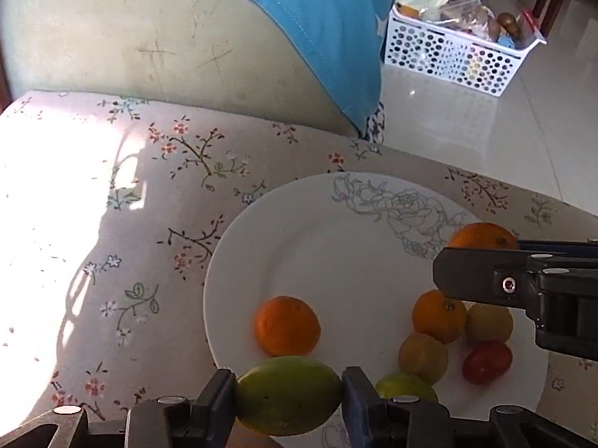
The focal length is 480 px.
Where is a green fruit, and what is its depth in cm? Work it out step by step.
Position in the image: (285, 396)
Endpoints: (288, 356), (288, 435)
Apparent size = 435 - 356 = 79 px
Actual size: about 2.4 cm
Distance from the camera = focal length * actual size / apparent size = 480 * 2.4 / 79 = 14.6 cm
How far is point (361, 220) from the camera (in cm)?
30.5
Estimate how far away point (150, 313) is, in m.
0.254
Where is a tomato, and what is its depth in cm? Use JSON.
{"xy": [488, 361], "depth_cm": 23.8}
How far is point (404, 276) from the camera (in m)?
0.286
